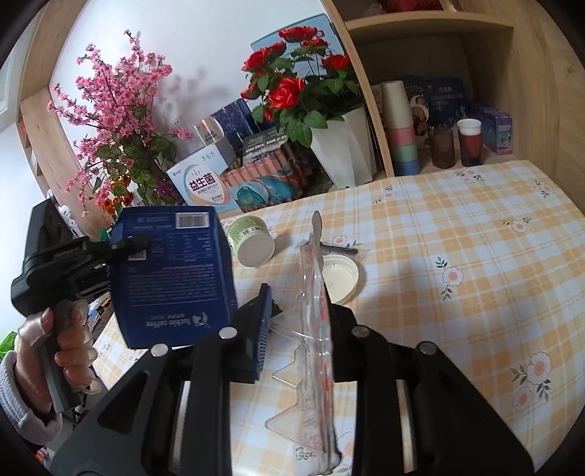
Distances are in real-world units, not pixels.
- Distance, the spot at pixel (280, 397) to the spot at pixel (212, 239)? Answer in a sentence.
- The estimated distance from the spot at pixel (212, 239) to the spot at pixel (280, 397) is 19.8 centimeters.
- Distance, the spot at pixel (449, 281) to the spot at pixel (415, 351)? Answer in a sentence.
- The estimated distance from the spot at pixel (415, 351) to the spot at pixel (449, 281) is 22.5 centimeters.
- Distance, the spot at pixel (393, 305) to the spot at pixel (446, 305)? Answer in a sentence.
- The estimated distance from the spot at pixel (446, 305) to the spot at pixel (393, 305) is 6.8 centimeters.
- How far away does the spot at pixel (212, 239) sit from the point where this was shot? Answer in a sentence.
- The distance between the lens and the spot at pixel (212, 239) is 24.3 centimeters.
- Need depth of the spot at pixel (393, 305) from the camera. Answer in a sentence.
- The photo places the spot at pixel (393, 305) at a depth of 24.4 centimeters.
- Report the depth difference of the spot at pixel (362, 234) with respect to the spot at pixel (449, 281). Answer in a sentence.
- The spot at pixel (362, 234) is farther from the camera than the spot at pixel (449, 281) by 13.6 centimeters.
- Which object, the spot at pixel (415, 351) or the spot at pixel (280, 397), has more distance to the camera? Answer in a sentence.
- Of the spot at pixel (415, 351) and the spot at pixel (280, 397), the one farther from the camera is the spot at pixel (280, 397).
